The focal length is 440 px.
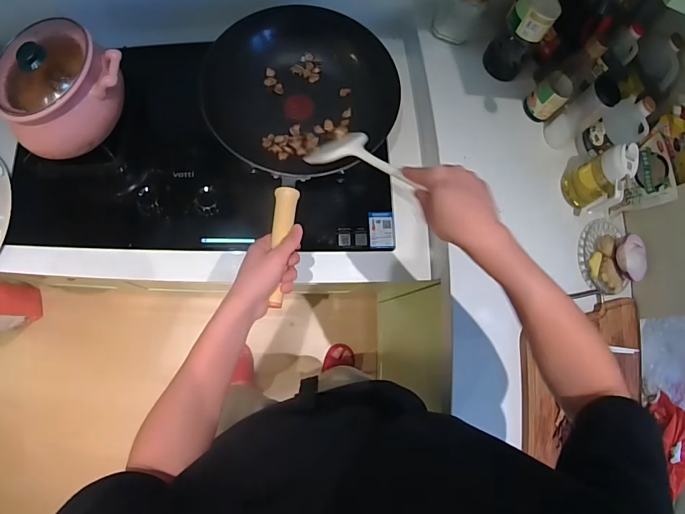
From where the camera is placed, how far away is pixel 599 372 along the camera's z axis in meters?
0.395

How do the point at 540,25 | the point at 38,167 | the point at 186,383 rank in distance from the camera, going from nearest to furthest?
the point at 186,383 < the point at 540,25 < the point at 38,167

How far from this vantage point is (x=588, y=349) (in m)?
0.401

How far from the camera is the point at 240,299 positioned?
513 millimetres

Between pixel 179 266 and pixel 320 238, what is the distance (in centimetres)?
25.7

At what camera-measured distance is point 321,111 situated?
2.430 feet

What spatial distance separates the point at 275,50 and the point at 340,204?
31.4cm

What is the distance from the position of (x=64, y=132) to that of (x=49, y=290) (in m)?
1.060

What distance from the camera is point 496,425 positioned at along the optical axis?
2.268 ft

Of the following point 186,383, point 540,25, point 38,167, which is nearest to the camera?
point 186,383

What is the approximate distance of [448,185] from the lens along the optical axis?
1.514 ft

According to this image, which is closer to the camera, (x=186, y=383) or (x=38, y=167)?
(x=186, y=383)

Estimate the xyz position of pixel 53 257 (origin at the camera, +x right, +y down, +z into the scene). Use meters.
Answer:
(-0.537, 0.012, 0.704)

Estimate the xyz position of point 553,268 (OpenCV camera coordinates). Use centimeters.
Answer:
(40.0, 2.9, 76.6)

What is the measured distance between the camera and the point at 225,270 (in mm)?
768

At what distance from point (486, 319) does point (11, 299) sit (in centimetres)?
143.7

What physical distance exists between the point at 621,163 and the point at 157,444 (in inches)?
30.26

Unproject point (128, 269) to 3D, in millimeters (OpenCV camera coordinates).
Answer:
(-386, 28, 740)

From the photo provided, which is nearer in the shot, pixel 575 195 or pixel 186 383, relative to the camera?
pixel 186 383

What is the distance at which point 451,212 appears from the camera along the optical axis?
0.449 metres

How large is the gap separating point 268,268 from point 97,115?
0.386 metres

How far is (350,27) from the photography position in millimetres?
698
